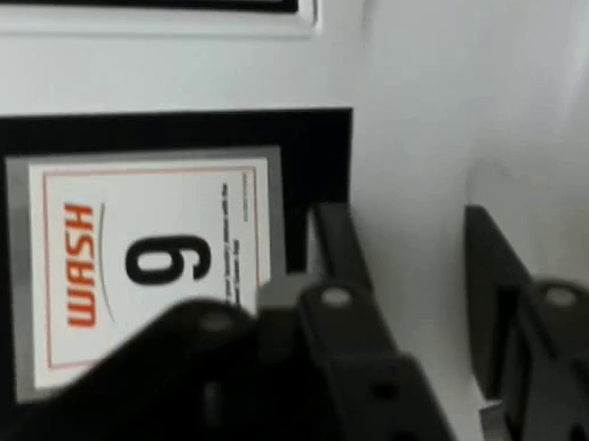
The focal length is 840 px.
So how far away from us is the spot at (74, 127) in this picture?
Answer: 27.7 cm
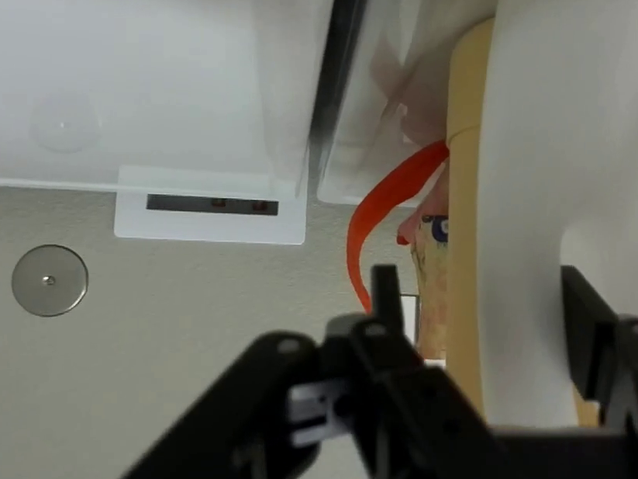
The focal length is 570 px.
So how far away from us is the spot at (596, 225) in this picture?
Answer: 16.4 cm
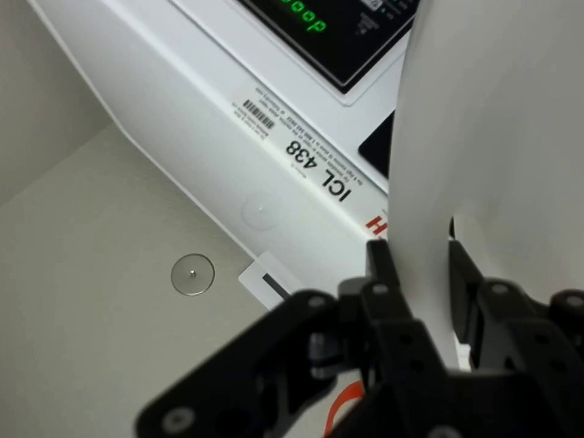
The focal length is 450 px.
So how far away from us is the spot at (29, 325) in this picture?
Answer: 106.5 cm
